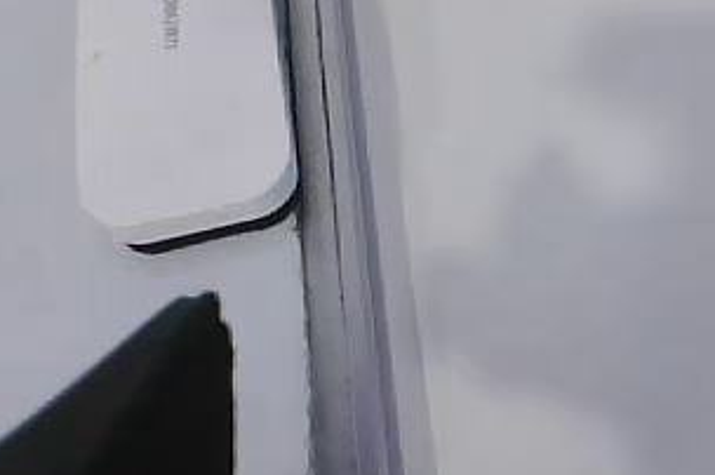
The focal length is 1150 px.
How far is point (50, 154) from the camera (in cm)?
37.8
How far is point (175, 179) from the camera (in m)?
0.338
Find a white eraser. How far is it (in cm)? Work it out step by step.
Pixel: (184, 121)
Edges: (79, 83), (282, 58)
Apparent size = √((282 - 79)² + (83 - 58)²) = 205 px
Real size ≈ 6.5 cm
Distance from the camera = focal length · real size / apparent size = 1150 · 6.5 / 205 = 36.5 cm
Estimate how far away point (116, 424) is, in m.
0.090
